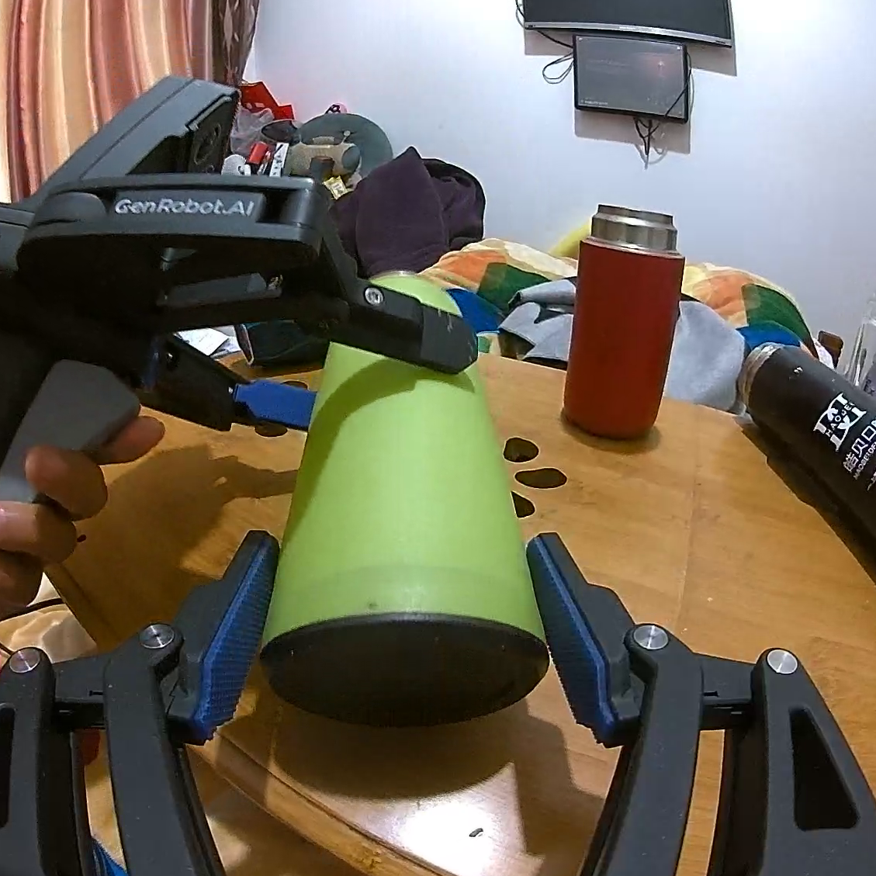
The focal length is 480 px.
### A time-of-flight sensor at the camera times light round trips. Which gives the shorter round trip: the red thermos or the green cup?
the green cup

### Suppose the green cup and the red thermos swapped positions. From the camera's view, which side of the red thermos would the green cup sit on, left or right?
right

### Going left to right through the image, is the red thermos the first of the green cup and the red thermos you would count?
no

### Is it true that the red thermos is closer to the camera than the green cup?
no

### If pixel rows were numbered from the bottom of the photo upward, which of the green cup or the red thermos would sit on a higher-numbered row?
the red thermos

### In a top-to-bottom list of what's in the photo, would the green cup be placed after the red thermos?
yes

